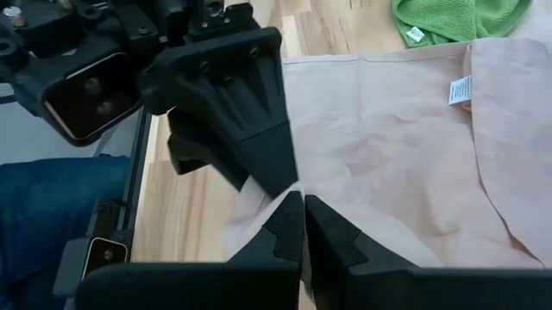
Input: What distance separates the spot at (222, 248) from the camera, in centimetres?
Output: 25.7
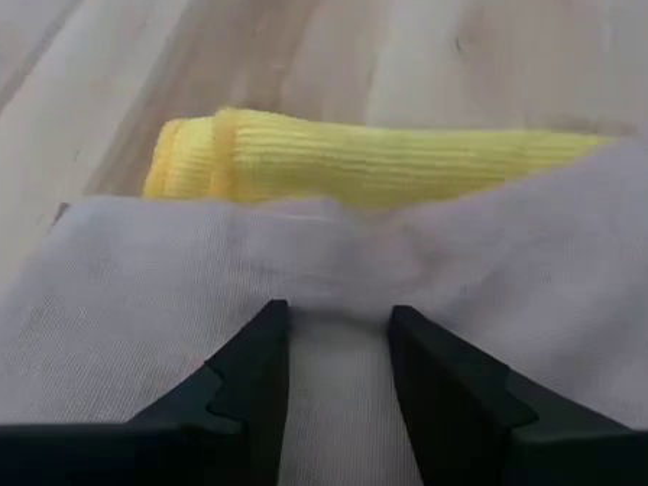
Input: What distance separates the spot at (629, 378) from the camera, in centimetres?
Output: 10.4
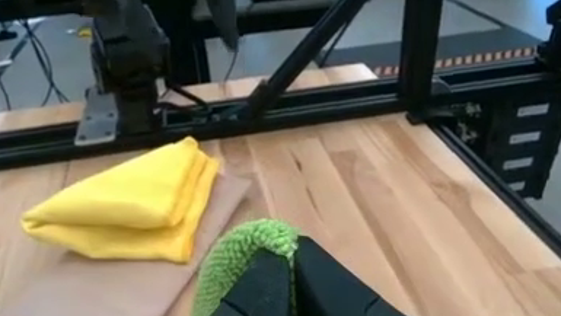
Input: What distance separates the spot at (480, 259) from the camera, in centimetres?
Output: 41.9
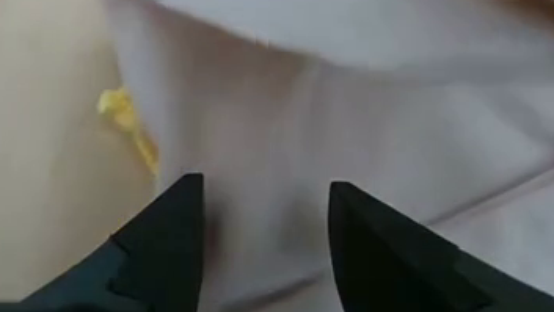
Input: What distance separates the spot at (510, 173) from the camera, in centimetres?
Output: 15.7
